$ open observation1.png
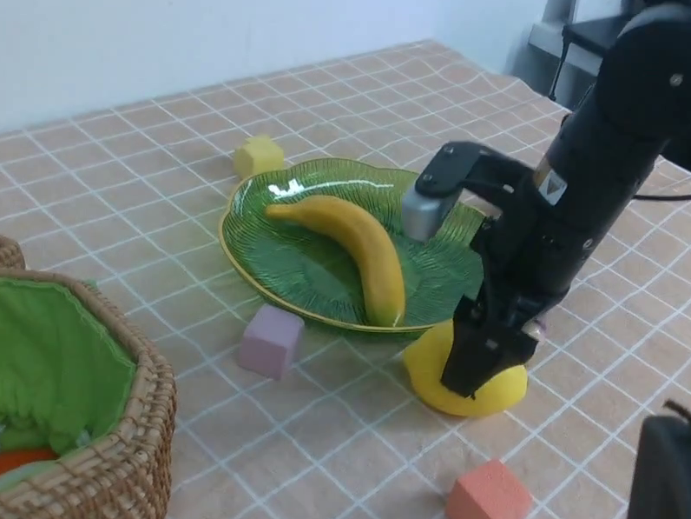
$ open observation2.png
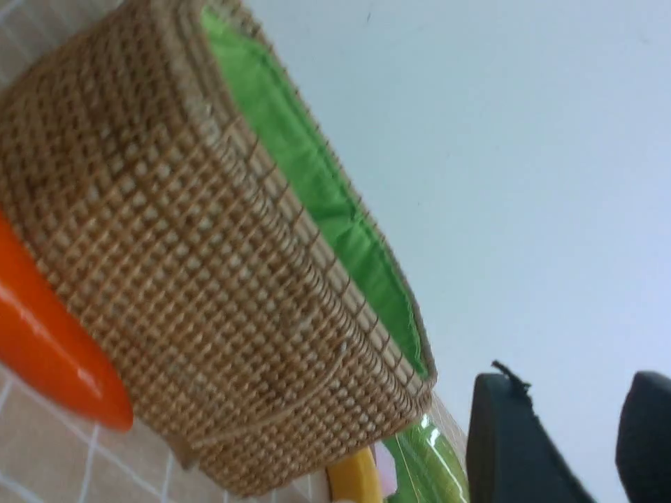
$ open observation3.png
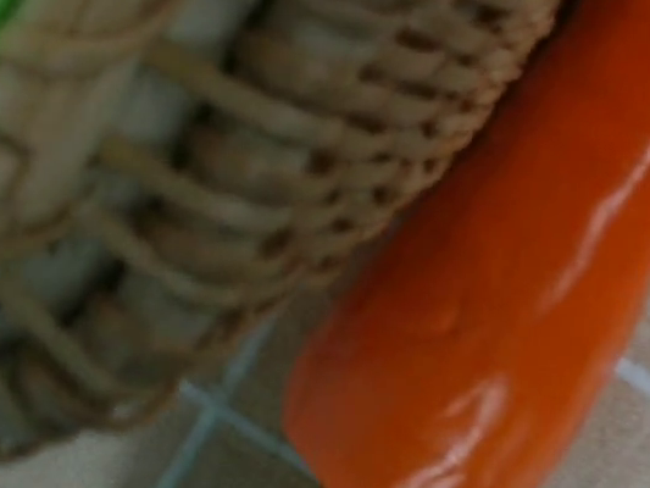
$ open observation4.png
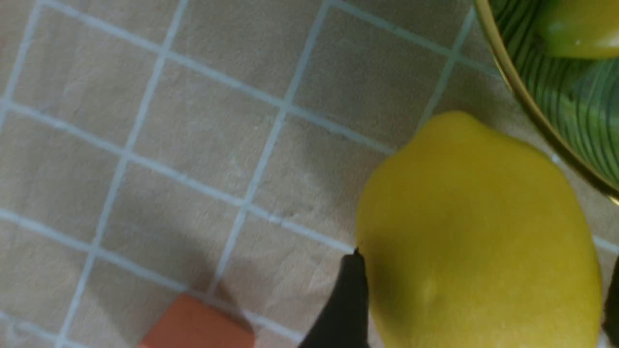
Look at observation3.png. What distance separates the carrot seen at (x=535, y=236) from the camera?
The carrot seen at (x=535, y=236) lies at roughly 5.4 inches from the camera.
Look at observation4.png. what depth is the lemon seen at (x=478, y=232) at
Along the camera's viewing axis, the lemon seen at (x=478, y=232) is 4.2 inches out.
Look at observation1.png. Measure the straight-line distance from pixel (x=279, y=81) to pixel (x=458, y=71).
From pixel (x=279, y=81) to pixel (x=458, y=71) it is 11.5 inches.
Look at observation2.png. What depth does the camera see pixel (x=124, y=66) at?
From where the picture was taken, pixel (x=124, y=66) is about 10.3 inches away.
